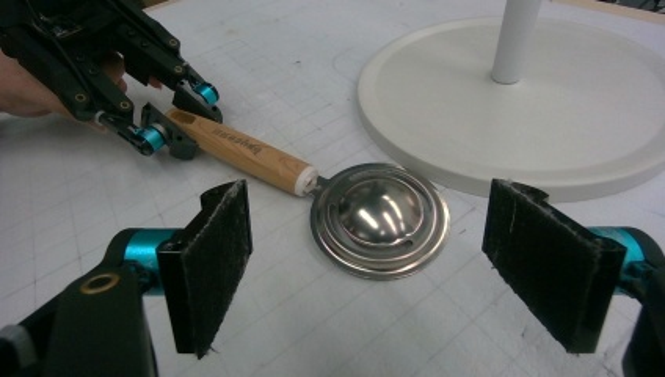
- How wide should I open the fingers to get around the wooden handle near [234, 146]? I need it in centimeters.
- My estimate is 2.0 cm.
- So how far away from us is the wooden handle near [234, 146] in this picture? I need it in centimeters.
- Somewhere near 21.2 cm.
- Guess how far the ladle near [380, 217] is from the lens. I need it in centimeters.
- About 17.8 cm.
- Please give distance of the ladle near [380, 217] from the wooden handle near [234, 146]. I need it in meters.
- Best guess: 0.101 m.
